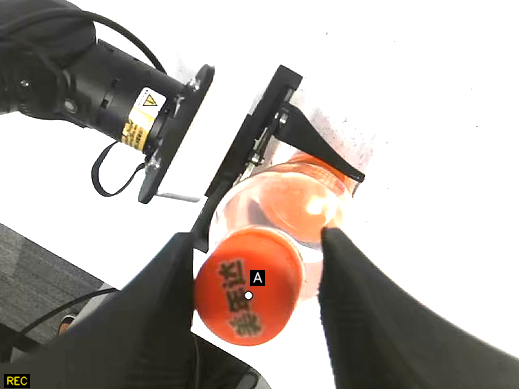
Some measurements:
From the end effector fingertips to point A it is 0.021 metres.
